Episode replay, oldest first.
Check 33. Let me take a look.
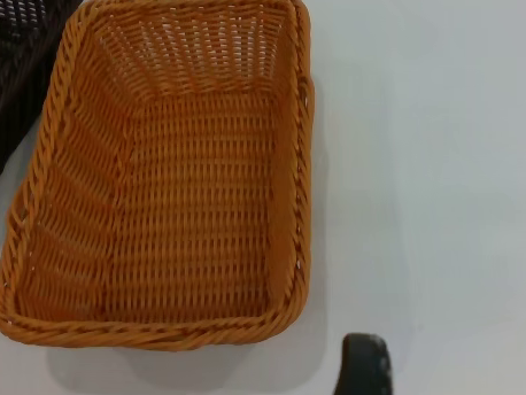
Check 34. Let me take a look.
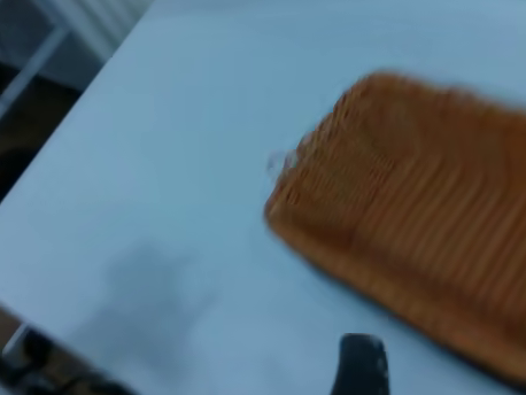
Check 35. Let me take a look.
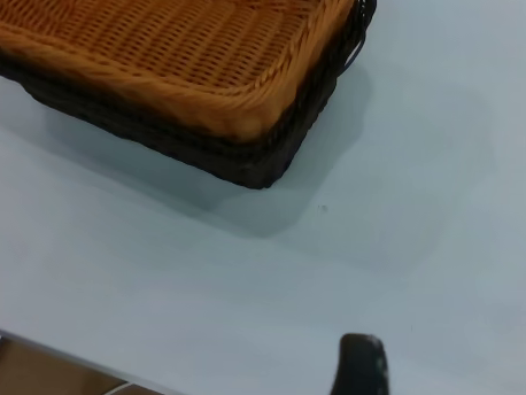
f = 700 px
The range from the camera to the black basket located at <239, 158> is 0.481m.
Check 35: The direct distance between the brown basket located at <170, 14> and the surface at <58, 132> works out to 0.153m.
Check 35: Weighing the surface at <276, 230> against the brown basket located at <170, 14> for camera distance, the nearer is the surface at <276, 230>.
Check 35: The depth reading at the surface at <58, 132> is 0.620m.
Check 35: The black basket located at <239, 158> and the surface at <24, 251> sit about 0.196m from each other.
